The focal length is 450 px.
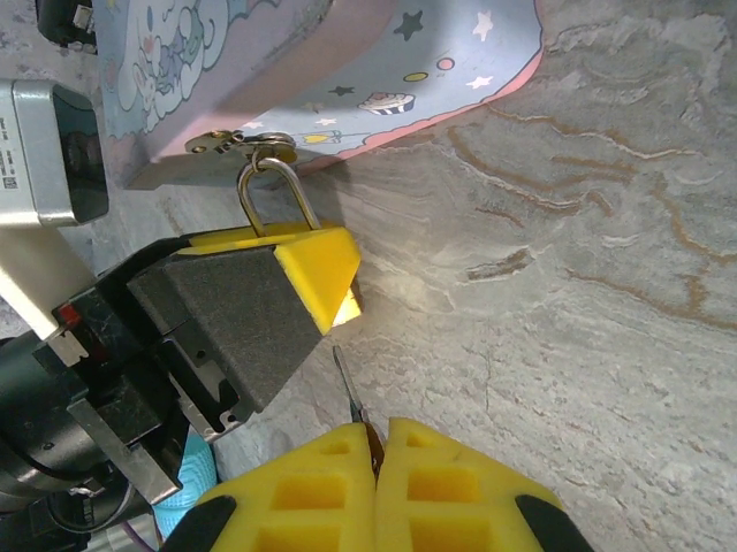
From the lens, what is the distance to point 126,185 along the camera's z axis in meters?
0.186

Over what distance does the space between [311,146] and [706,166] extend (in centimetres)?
12.2

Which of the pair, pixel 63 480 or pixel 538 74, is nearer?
pixel 538 74

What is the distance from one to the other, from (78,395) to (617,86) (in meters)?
0.169

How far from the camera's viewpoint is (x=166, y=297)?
143 millimetres

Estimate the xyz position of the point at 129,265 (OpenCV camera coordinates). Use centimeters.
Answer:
(-8.3, -0.4, 15.4)

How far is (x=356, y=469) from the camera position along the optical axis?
2.78 inches

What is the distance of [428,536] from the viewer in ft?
0.192

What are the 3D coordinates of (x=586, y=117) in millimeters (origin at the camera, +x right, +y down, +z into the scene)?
(58, -42, 119)

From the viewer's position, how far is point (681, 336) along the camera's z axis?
107 millimetres

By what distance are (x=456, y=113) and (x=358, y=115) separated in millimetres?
33

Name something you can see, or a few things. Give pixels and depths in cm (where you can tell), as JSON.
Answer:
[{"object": "brass padlock", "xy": [346, 305]}, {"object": "key", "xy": [350, 385]}, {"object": "pastel cartoon tin", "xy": [346, 58], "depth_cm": 9.8}]

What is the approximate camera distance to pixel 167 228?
1.240 ft

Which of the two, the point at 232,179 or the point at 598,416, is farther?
the point at 232,179

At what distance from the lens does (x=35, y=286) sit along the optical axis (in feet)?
0.451

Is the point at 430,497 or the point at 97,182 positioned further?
the point at 97,182

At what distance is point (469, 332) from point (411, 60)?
0.088m

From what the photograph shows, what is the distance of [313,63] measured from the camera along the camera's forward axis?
0.325ft
